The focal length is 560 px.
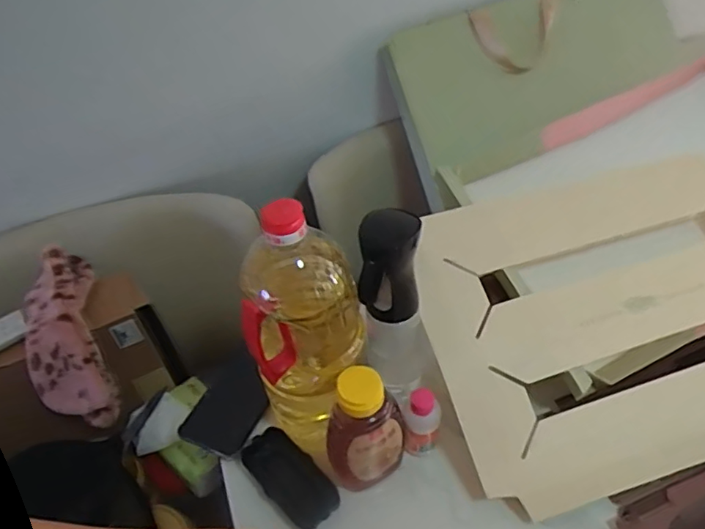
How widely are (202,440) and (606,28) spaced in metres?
0.772

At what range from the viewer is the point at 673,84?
0.712 metres

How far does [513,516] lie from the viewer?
20.87 inches

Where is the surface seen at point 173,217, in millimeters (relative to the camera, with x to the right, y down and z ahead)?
(-259, -67, 816)

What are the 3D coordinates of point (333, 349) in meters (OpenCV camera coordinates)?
(-0.018, 0.077, 0.510)

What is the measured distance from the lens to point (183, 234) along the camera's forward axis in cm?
82.1

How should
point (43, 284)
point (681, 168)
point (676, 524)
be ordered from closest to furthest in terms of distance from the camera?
point (676, 524) < point (681, 168) < point (43, 284)

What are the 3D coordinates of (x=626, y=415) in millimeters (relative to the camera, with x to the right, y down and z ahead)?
(260, 144, 536)

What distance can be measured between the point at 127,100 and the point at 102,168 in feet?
0.536

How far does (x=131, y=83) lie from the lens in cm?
59.3

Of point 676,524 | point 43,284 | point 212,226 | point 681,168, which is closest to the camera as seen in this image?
point 676,524

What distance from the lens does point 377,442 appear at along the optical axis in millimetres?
512

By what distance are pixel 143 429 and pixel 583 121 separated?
0.697 meters

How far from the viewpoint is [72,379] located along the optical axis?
26.34 inches

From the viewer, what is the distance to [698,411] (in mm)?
524

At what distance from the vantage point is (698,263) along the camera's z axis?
1.962ft

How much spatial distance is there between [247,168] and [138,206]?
16.6 cm

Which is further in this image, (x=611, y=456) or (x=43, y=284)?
(x=43, y=284)

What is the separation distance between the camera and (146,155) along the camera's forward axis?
2.439 feet

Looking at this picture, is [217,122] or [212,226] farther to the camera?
[212,226]

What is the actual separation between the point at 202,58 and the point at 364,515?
48.8 cm

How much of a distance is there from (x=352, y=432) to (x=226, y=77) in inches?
15.99
